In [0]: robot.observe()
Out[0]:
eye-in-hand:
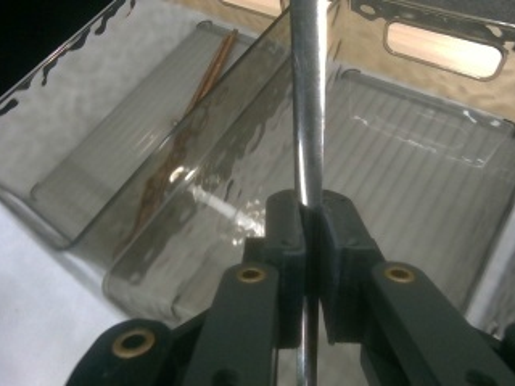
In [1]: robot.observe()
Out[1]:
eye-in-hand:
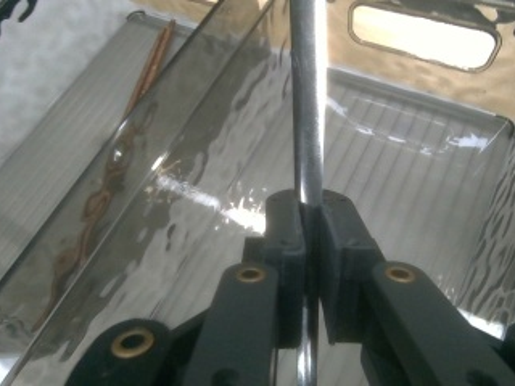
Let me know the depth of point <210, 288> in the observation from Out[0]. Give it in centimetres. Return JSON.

{"result_cm": 24.7}

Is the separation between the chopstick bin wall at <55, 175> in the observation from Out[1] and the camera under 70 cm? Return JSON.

{"result": true}

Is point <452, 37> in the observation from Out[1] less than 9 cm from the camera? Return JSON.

{"result": false}

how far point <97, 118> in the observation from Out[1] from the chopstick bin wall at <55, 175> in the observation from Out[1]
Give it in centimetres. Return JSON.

{"result_cm": 5.5}

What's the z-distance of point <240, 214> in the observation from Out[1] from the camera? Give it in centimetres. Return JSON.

{"result_cm": 22.7}

